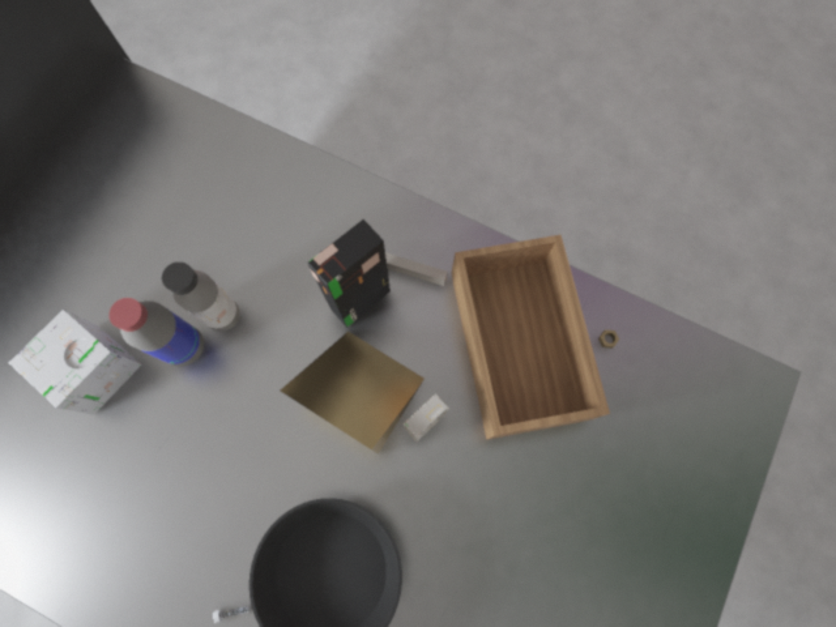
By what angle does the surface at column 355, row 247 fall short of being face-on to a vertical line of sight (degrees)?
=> about 0°
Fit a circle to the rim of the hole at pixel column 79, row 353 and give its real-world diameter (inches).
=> about 1.3 inches
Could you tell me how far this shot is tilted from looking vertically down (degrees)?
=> about 16°
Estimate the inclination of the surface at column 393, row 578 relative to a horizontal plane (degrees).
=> about 67°
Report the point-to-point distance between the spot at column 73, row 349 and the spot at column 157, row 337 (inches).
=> about 4.2 inches
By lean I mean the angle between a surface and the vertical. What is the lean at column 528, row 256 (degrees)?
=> about 0°
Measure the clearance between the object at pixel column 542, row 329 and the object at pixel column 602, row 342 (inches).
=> about 1.3 inches
